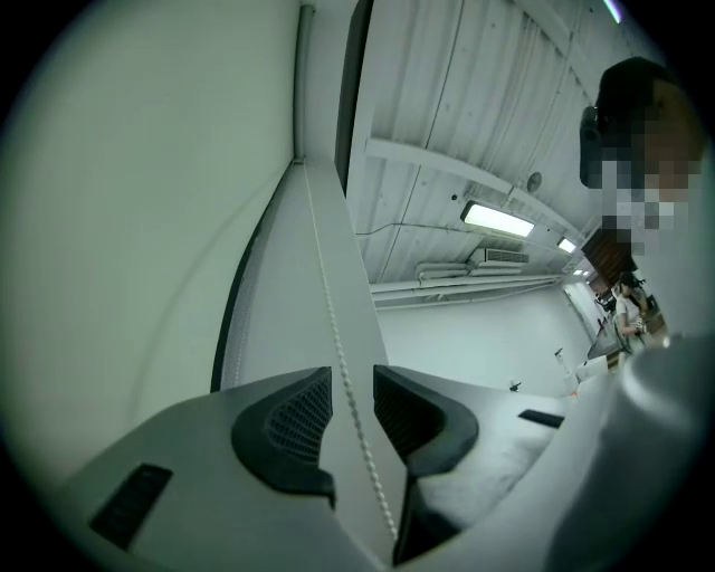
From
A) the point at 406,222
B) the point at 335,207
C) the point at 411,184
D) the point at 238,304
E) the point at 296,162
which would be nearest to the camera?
the point at 238,304

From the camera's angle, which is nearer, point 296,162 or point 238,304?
point 238,304

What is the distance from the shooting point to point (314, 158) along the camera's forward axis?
775 mm

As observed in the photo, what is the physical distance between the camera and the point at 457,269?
2229 millimetres

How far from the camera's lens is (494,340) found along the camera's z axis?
2.13 metres

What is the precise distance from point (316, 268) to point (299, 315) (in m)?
0.10

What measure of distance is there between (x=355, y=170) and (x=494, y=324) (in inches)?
114.87

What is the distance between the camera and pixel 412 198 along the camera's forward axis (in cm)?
146.6

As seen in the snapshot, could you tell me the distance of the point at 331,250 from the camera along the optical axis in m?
0.35

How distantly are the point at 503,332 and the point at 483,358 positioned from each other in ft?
2.21

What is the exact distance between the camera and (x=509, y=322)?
2.31 m

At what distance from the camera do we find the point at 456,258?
2.26 m

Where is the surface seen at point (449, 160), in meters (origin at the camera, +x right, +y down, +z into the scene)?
(0.668, -0.912, 0.986)

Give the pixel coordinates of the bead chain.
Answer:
(335,335)

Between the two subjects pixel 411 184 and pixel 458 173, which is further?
pixel 411 184

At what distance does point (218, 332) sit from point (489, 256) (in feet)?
9.08

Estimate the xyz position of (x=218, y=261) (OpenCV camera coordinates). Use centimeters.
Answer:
(-19.4, -3.0, 19.3)

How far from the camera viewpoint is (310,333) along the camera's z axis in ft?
0.77
